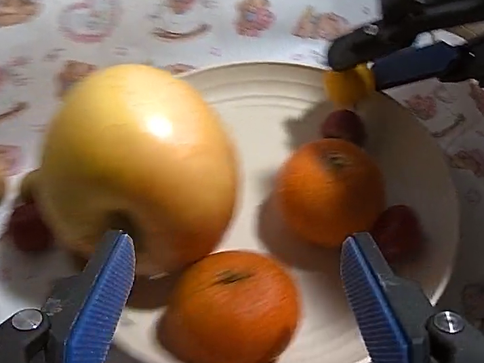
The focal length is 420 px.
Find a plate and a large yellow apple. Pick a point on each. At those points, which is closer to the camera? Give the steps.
Plate: at (271, 108), depth ≈ 26.4 cm
Large yellow apple: at (139, 157), depth ≈ 14.1 cm
Depths: 14.1 < 26.4
Closer to the camera: large yellow apple
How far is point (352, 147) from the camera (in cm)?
19.1
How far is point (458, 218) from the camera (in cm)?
17.3
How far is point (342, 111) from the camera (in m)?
0.23
